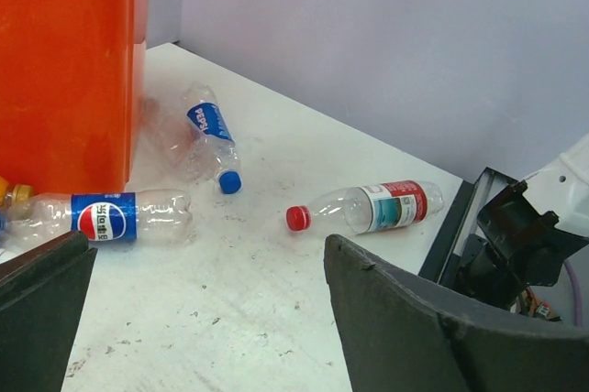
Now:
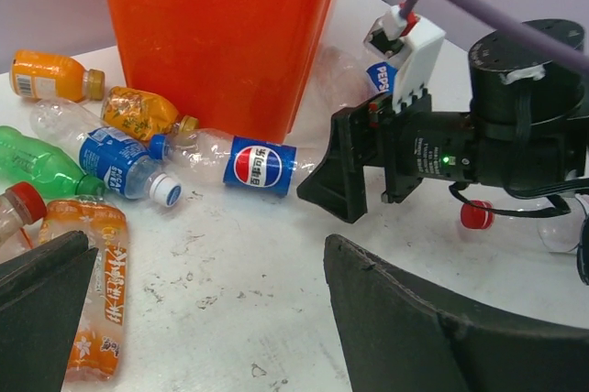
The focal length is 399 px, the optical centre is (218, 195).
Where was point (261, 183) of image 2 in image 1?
[109, 237]
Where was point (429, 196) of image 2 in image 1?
[261, 210]
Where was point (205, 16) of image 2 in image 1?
[15, 86]
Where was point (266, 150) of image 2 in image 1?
[106, 205]
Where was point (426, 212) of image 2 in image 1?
[261, 226]
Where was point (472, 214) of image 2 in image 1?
[294, 219]
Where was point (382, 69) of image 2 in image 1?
[199, 110]
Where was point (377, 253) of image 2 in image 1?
[228, 272]
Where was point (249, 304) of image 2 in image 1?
[118, 356]
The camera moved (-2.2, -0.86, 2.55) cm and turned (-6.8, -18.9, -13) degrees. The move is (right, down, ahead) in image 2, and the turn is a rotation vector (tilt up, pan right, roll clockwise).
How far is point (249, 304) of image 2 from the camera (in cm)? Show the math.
In image 1: (118, 356)
Lens distortion: small
Corrected for the turn = (118, 356) rotated by (6.8, 18.9, 13) degrees = (226, 288)
Shift in x = 226 - 249 = -23 px
Pixels from centre = 226 - 218 = 8 px
Depth = (focal length · move right - pixels from centre · move ahead) / shift = (399 · (-2.2) - 8 · 2.55) / (-23) = (-877.8 - 20.4) / (-23) = -898.2 / (-23) = 39.1 cm
